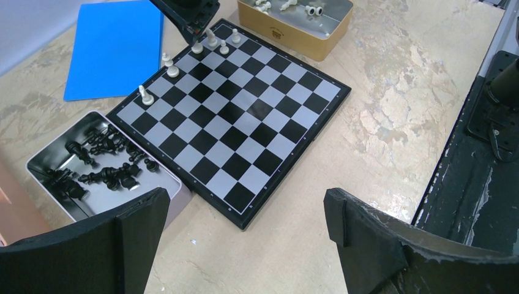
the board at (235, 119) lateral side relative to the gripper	left
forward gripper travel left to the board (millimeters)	226
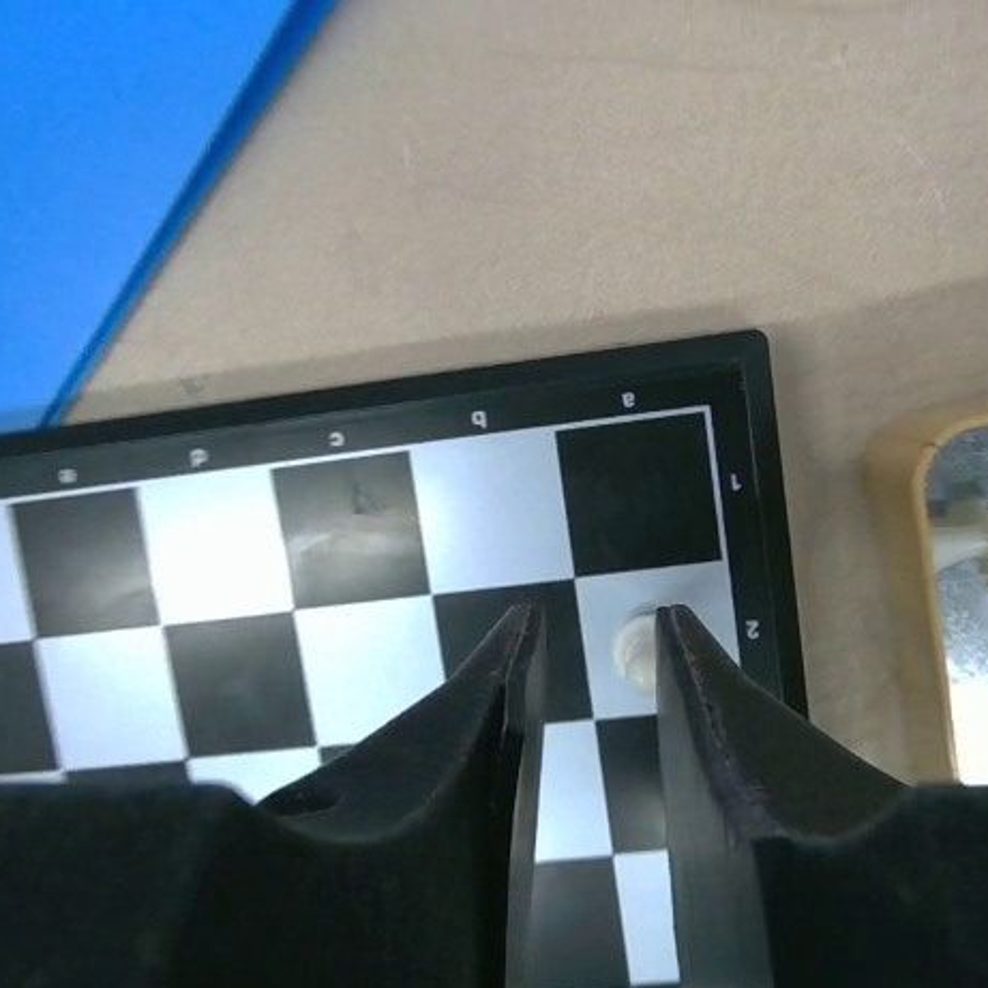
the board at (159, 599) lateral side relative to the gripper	left
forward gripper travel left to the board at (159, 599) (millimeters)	36
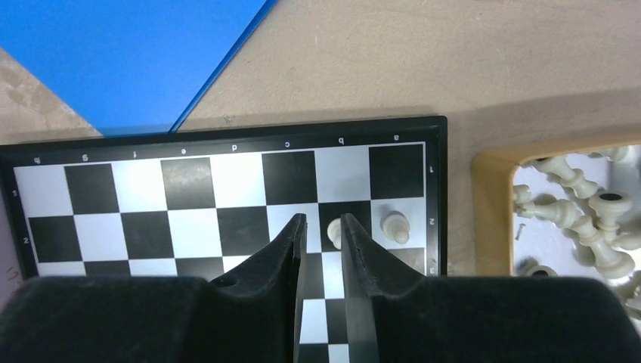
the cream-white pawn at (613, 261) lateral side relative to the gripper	right
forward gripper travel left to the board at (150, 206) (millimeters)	37
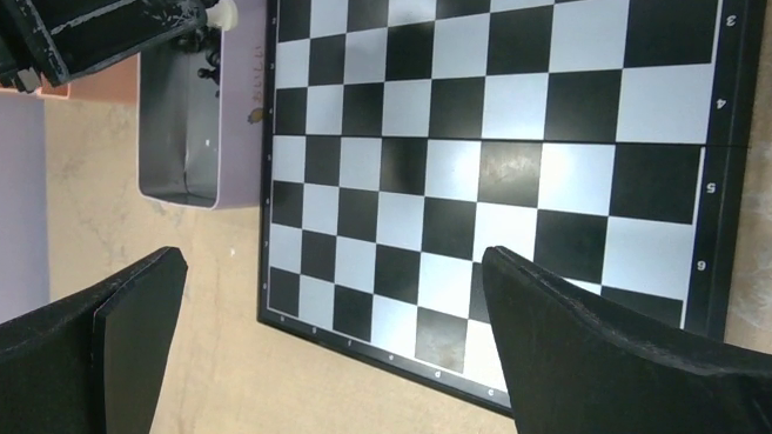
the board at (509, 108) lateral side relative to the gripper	right
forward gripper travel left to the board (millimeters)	113
